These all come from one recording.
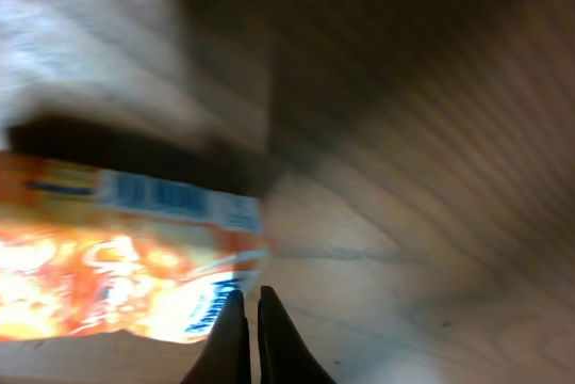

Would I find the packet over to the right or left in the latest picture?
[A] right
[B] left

B

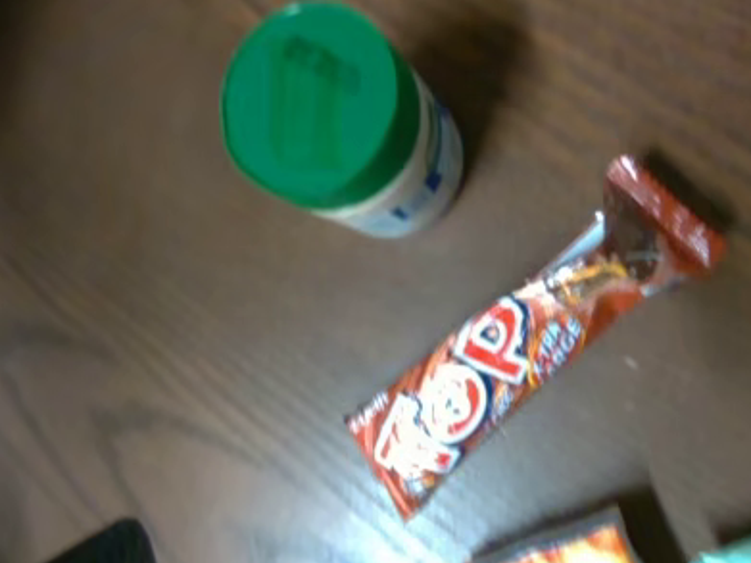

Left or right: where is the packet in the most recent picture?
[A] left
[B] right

B

